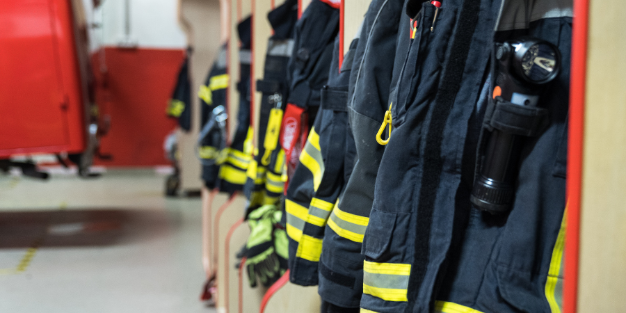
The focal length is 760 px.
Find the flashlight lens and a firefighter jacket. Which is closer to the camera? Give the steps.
Flashlight lens: pixel (539, 62), depth ≈ 85.8 cm
Firefighter jacket: pixel (320, 174), depth ≈ 129.2 cm
Compare the depths: 85.8 < 129.2
Closer: flashlight lens
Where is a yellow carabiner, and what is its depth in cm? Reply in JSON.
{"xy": [382, 127], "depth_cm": 107.3}
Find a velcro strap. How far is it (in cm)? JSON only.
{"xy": [517, 118], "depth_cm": 87.9}
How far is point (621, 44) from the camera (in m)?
0.722
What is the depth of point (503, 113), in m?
0.888
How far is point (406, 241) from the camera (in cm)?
98.9
